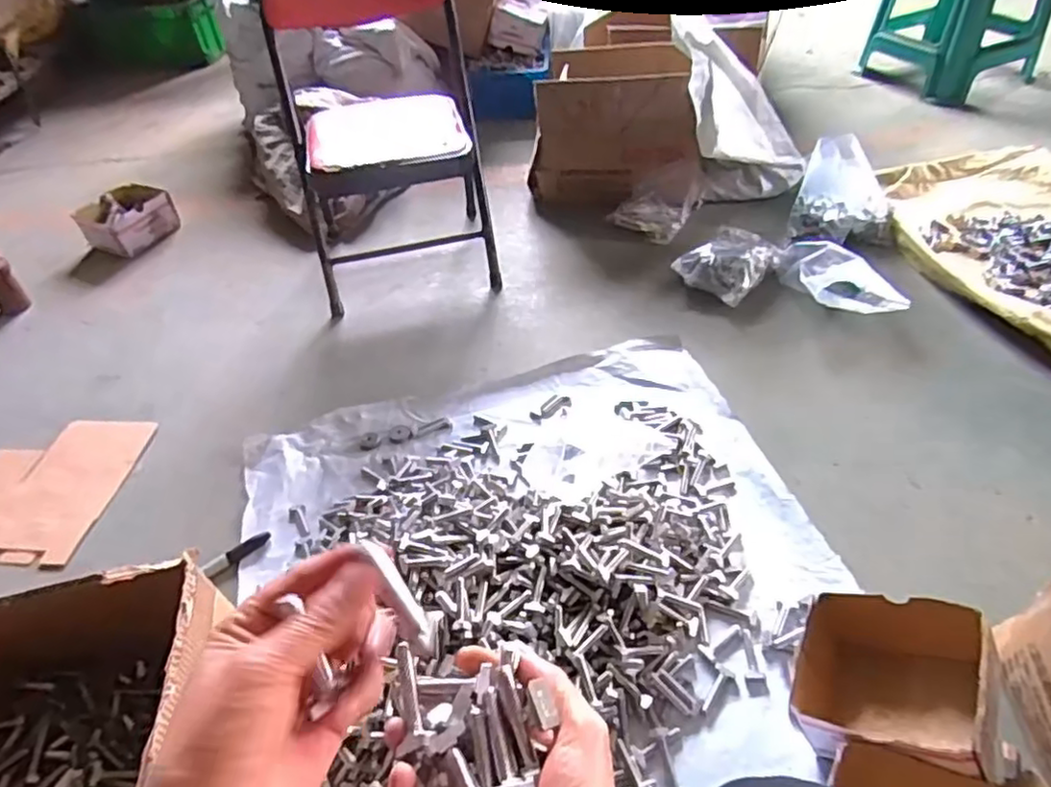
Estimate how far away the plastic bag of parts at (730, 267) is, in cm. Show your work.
Edges: (697, 290), (754, 233)
Real size ≈ 14.5 cm
Size in pixels = √((754 - 697)² + (290 - 233)²) = 81 px
Focal length ≈ 650 px
Distance = focal length × real size / size in pixels = 650 × 14.5 / 81 = 116.4 cm
